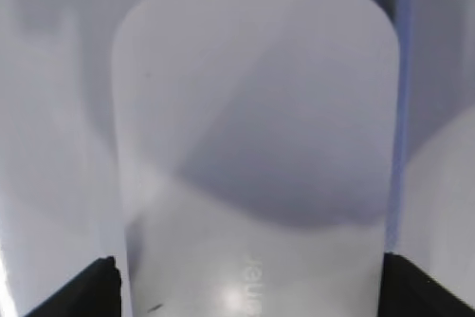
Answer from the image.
In which direction and by how much should the end effector translate sideways to align with the white eraser? Right by 0.002 m
Up-down offset from the TCP line to the white eraser, per the wrist camera? Up by 0.031 m
